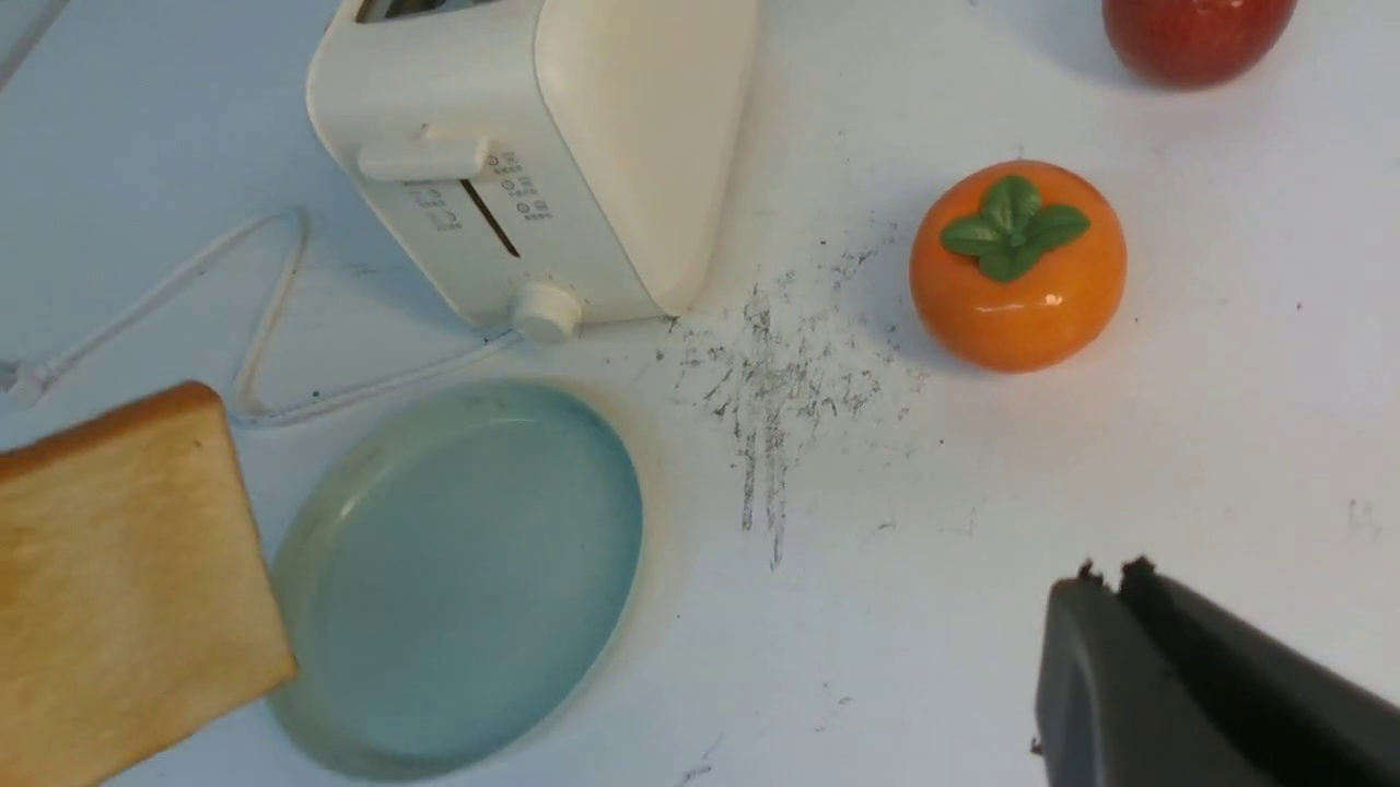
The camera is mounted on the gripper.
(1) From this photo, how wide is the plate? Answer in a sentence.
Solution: It measures about 189mm.
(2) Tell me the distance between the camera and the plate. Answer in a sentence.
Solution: The plate sits about 455mm away.
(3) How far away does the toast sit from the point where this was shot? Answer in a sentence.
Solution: It's 297mm away.
